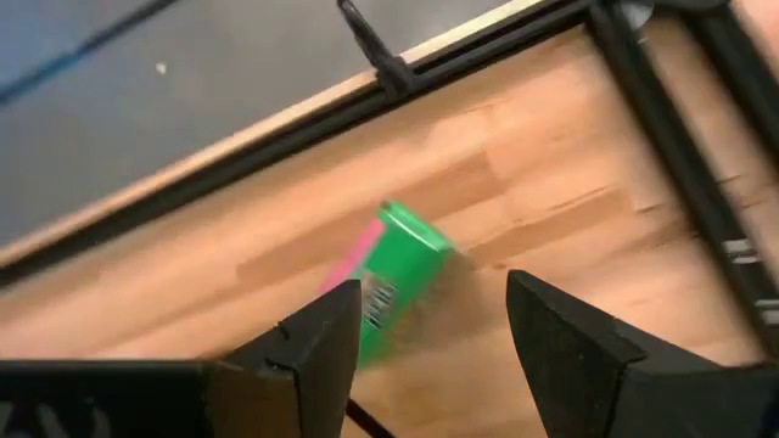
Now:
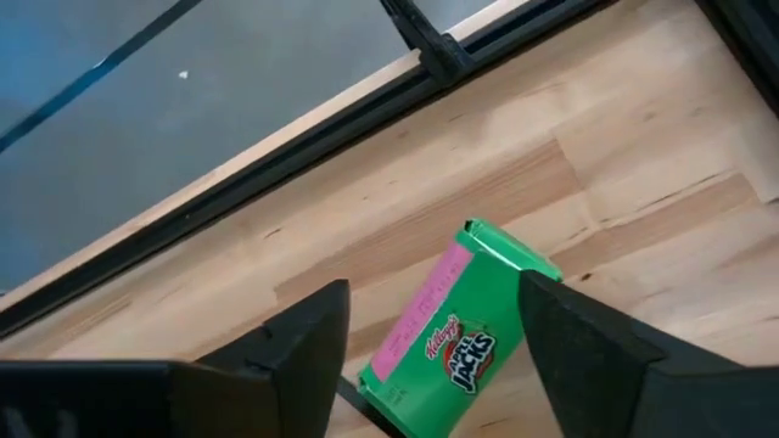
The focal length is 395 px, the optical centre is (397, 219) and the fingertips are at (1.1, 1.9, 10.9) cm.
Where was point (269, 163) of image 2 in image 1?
[241, 154]
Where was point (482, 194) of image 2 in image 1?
[421, 192]
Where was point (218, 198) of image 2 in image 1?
[189, 183]
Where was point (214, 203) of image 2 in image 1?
[185, 187]
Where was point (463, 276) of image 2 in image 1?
[379, 244]
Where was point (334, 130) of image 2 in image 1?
[297, 131]
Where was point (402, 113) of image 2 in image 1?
[357, 121]
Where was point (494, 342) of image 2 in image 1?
[397, 292]
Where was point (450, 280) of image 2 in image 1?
[370, 246]
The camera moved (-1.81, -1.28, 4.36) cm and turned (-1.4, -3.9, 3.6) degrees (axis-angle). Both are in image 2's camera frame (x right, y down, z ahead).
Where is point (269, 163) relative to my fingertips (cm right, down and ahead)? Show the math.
In image 1: (241, 154)
Lens distortion: small
With the camera's turn undone = (241, 154) rotated by (1.4, 3.9, -3.6) degrees = (267, 155)
Disparity in y = 155 - 163 = -8 px, too small to triangulate
Depth by eye ≈ 29.8 cm
Right of the camera = (x - centre x) * depth / focal length = (269 - 397) * 29.8 / 395 = -9.7 cm
Down from the camera = (y - centre y) * depth / focal length = (163 - 219) * 29.8 / 395 = -4.2 cm
From the fingertips = (right, down, depth) - fingertips = (-9.7, -4.2, 29.8) - (1.1, 1.9, 10.9) = (-10.8, -6.1, 18.9) cm
Between the fingers? no
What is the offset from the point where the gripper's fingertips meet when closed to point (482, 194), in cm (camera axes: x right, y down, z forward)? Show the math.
In image 1: (421, 192)
Lens distortion: small
With the camera's turn undone = (421, 192) rotated by (1.4, 3.9, -3.6) degrees = (446, 180)
Disparity in x = 446 - 482 = -36 px
Pixels from centre = 446 - 397 = 49 px
Depth = (focal length * move right - pixels from centre * move ahead) / disparity = (395 * (-1.81) - 49 * 4.36) / (-36) = (-714.95 - 213.64) / (-36) = -928.59 / (-36) = 25.8 cm
Right of the camera = (x - centre x) * depth / focal length = (482 - 397) * 25.8 / 395 = 5.6 cm
Down from the camera = (y - centre y) * depth / focal length = (194 - 219) * 25.8 / 395 = -1.6 cm
From the fingertips = (right, down, depth) - fingertips = (5.6, -1.6, 25.8) - (1.1, 1.9, 10.9) = (4.5, -3.5, 14.9) cm
Between the fingers? no
